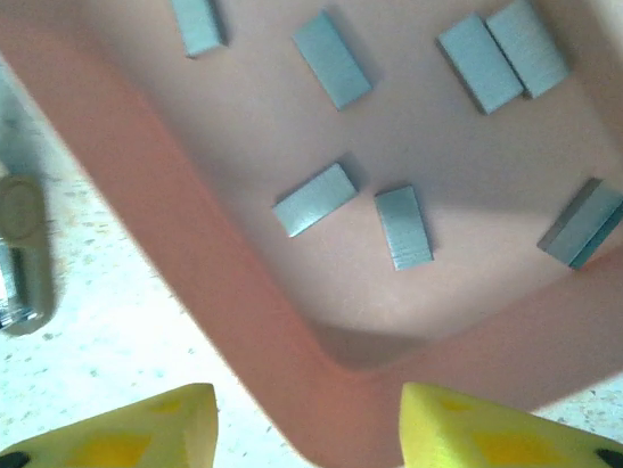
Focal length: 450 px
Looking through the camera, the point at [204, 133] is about 15.1 cm away.
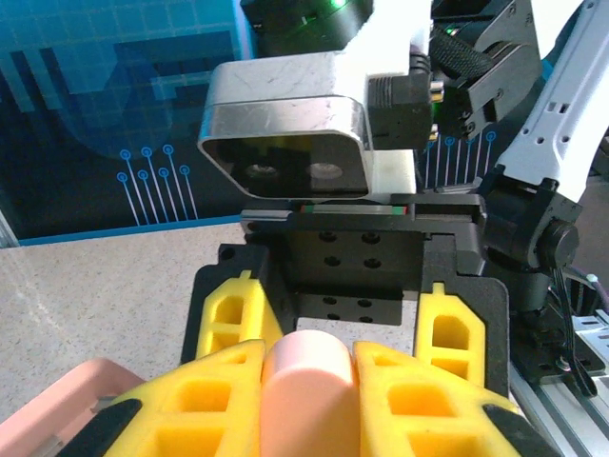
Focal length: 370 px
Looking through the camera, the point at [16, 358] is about 41.2 cm away.
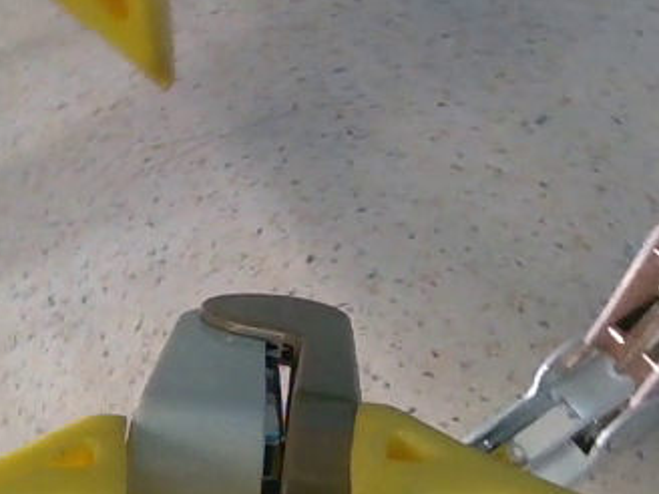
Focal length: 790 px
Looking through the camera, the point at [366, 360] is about 29.0 cm away.
